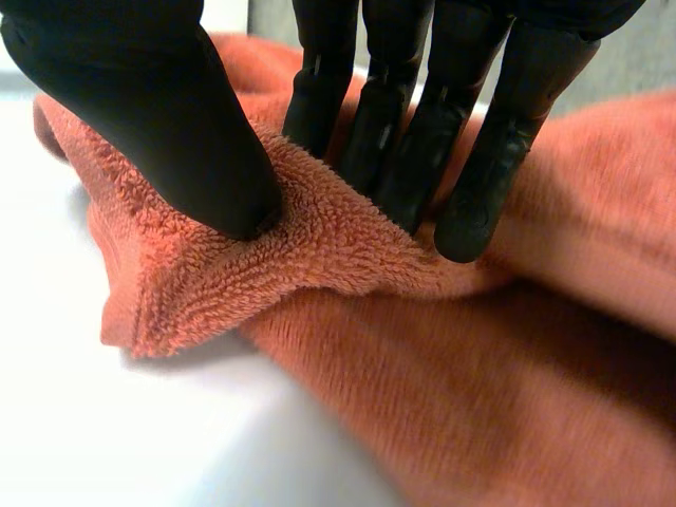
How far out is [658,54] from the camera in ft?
1.508

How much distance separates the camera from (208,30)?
2.503 ft

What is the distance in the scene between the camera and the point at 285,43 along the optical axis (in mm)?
794

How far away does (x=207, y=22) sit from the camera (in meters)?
0.754

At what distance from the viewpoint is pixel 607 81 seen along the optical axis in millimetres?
496

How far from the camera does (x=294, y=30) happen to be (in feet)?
2.540

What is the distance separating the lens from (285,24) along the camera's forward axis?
0.783 metres
